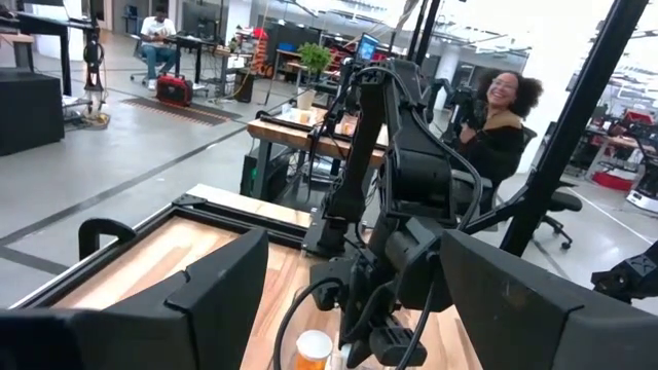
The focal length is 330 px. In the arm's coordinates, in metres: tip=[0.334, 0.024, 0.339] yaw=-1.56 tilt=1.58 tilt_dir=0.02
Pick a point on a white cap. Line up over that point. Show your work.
White cap: pixel (314, 343)
Where the gripper would land: below the image
Offset right in the image ~ 0.023 m
Offset up in the image ~ 0.236 m
Image right, in the arm's axes = (cos(yaw), sin(yaw)) = (cos(-1.56), sin(-1.56)) = (0.011, -1.000)
Image up, in the arm's axes = (-sin(yaw), cos(yaw)) = (1.000, 0.011)
Move = offset right * image right + offset up * image up = 0.023 * (0.011, -1.000) + 0.236 * (1.000, 0.011) = (0.236, -0.020) m
Goal = tip + move = (0.334, 0.024) + (0.236, -0.020) = (0.570, 0.004) m
Distance to move = sqrt(0.236**2 + (-0.020)**2) = 0.237 m
Lined up already (within 0.02 m)? 0.237 >= 0.02, so no
